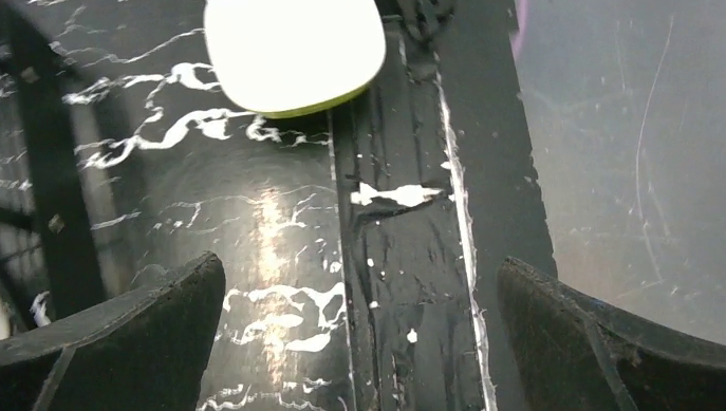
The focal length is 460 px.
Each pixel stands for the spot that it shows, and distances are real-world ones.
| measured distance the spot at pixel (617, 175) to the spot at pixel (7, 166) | 411mm |
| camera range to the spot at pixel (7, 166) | 309mm |
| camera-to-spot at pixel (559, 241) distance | 288mm |
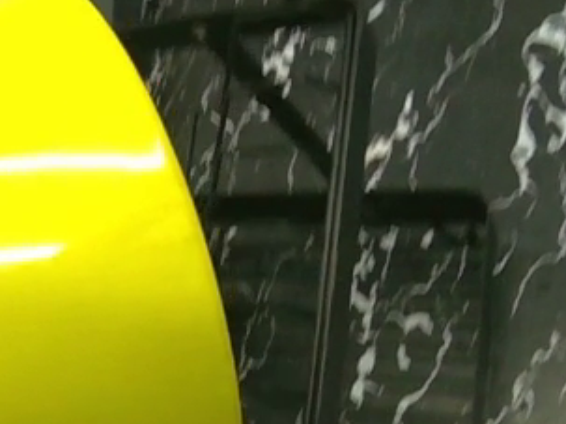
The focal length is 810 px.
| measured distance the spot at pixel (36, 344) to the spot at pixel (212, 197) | 418mm |
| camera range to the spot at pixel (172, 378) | 101mm |
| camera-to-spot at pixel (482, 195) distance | 484mm |
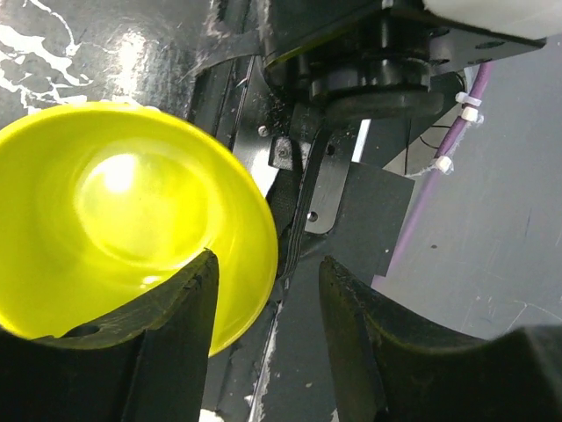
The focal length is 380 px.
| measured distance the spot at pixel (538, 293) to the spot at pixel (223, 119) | 252mm |
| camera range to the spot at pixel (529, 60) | 251mm |
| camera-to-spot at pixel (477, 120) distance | 248mm |
